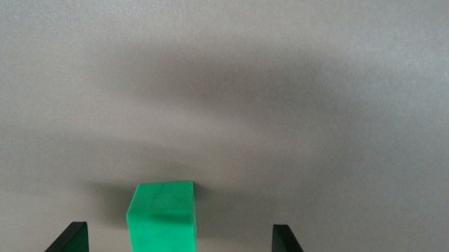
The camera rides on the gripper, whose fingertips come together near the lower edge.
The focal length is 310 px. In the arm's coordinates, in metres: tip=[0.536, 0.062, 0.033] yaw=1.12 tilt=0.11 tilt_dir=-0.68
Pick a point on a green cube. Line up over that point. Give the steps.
Green cube: at (164, 224)
Spot straight below the gripper: (180, 243)
Offset right in the image ≈ -0.007 m
Offset up in the image ≈ 0.014 m
Image right, in the arm's axes = (cos(yaw), sin(yaw)) = (cos(1.12), sin(1.12)) = (0.436, 0.900)
Image up, in the arm's axes = (-sin(yaw), cos(yaw)) = (-0.900, 0.436)
Move = offset right · image right + offset up · image up = -0.007 · (0.436, 0.900) + 0.014 · (-0.900, 0.436) = (-0.016, 0.000) m
New position = tip + move = (0.536, 0.062) + (-0.016, 0.000) = (0.520, 0.062) m
Distance to move = √((-0.016)² + 0.000²) = 0.016 m
Lined up before the move (within 0.02 m)? 0.016 < 0.02, so yes
